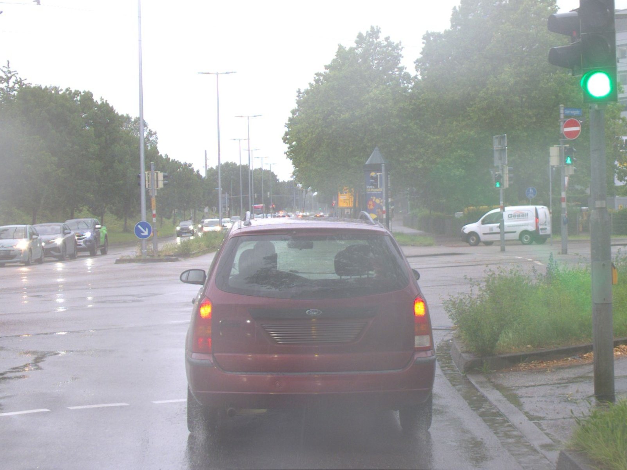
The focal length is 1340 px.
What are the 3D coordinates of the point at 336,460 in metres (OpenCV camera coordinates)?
(0.14, 1.34, 8.07)

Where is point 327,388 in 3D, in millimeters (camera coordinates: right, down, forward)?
(83, 913, 8046)

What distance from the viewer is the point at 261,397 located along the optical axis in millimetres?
8072

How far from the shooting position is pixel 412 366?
8205 mm

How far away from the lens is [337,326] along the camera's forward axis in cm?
816

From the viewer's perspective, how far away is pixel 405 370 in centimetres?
822

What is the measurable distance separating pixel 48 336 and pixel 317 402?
369 inches

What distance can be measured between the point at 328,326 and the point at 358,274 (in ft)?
1.21

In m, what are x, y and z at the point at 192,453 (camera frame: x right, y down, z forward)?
(-0.74, 1.33, 8.21)

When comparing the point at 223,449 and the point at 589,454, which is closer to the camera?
the point at 589,454

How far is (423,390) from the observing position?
8.14 m

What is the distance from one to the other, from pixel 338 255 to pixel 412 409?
103 centimetres

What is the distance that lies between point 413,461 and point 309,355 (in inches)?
35.0

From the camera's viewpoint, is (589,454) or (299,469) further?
(299,469)

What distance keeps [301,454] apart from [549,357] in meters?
5.14

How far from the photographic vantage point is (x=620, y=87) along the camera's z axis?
10204mm

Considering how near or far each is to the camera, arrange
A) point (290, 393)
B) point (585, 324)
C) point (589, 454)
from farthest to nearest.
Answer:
point (585, 324), point (290, 393), point (589, 454)

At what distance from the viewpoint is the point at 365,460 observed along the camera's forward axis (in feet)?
26.6

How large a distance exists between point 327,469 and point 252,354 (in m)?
0.82

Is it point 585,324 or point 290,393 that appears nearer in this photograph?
point 290,393

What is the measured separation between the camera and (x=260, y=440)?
8118mm

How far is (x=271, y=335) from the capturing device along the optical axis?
8107mm

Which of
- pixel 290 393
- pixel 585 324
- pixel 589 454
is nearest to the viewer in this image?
pixel 589 454
